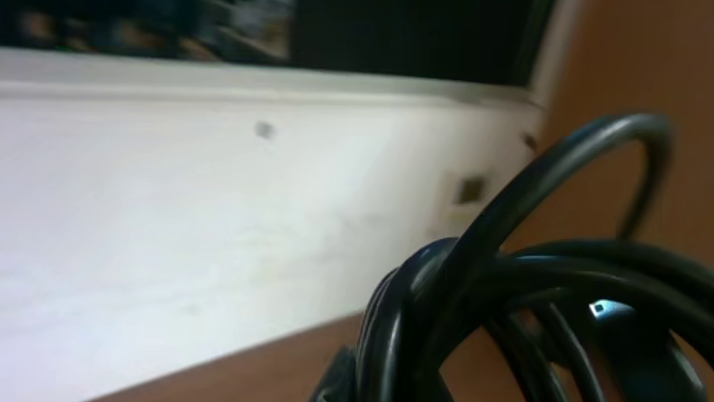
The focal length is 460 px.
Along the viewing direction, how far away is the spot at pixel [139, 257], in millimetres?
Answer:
520 millimetres
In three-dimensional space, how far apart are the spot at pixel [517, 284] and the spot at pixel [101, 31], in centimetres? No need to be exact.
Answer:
48 centimetres
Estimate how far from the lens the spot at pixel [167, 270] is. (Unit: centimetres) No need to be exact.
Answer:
55 centimetres
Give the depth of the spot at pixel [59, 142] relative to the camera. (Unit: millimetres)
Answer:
429 millimetres
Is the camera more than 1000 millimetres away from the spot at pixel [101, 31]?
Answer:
no
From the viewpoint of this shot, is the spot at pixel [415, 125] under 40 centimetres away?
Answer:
no
